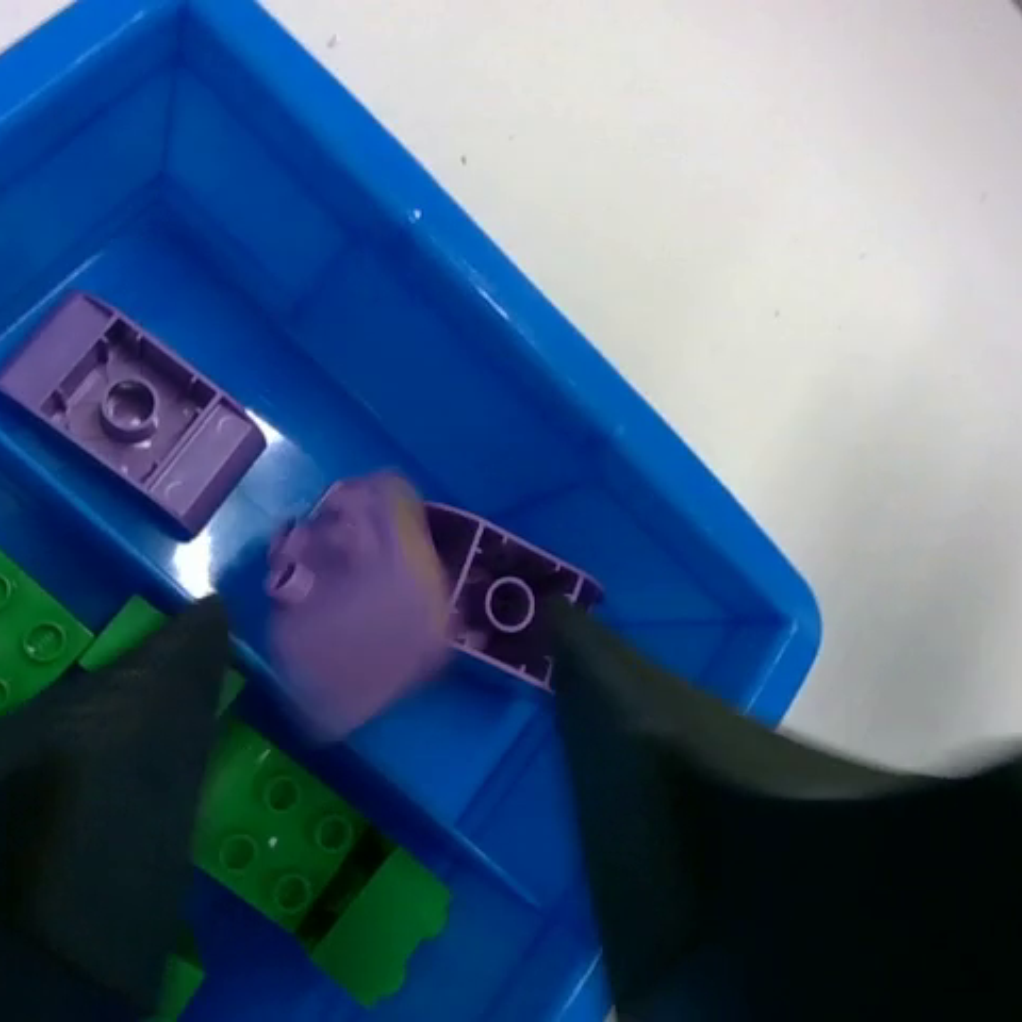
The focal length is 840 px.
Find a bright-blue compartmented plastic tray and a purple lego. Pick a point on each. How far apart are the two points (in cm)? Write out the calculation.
Bright-blue compartmented plastic tray: at (156, 158), depth ≈ 19.8 cm
Purple lego: at (90, 373), depth ≈ 20.0 cm
Gap in the image plane ≈ 5.4 cm
Depth gap = 20.0 - 19.8 = 0.2 cm
Straight-line distance = √(gap in the image plane² + depth gap²) = √(5.4² + 0.2²) = 5.4 cm
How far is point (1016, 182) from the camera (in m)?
0.37
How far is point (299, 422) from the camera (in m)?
0.23
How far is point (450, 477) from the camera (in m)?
0.23
